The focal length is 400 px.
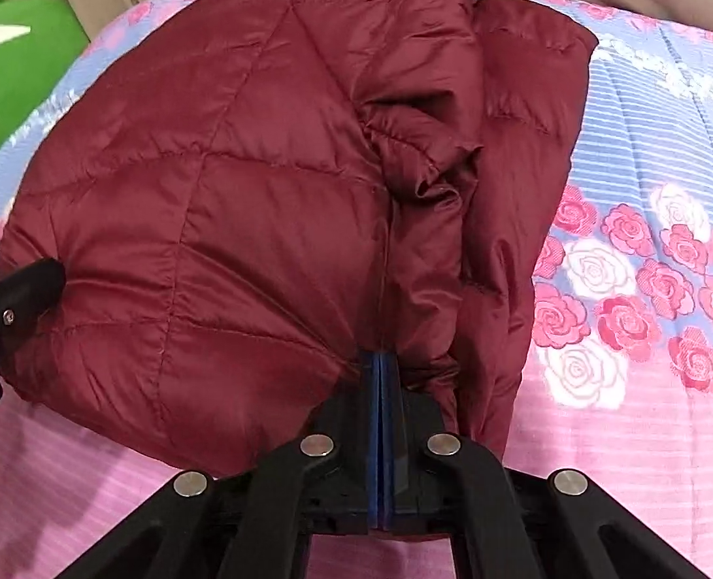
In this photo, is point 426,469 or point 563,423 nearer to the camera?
point 426,469

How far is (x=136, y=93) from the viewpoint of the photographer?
0.455 feet

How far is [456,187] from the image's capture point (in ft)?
0.38

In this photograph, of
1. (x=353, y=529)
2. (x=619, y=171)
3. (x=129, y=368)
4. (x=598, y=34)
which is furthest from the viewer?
(x=598, y=34)

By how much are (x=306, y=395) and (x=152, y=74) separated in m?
0.15

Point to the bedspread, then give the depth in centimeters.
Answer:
(707,285), 14.0 centimeters

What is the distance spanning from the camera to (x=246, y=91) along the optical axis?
0.422ft

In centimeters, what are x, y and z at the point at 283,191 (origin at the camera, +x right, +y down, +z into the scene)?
(-2.3, -2.9, 11.9)

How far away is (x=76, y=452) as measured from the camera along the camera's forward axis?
0.486ft

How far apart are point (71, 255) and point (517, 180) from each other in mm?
158

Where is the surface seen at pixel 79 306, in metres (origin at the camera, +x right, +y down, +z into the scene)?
(-0.096, 0.007, 0.116)

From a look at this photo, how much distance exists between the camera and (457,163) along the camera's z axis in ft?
0.38

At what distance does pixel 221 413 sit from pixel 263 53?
0.13 metres

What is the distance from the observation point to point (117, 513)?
5.11 inches

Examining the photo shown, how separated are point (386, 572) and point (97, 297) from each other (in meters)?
0.13

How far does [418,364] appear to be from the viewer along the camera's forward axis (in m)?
0.11

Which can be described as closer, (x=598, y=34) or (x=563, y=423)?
(x=563, y=423)

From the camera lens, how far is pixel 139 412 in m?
0.11
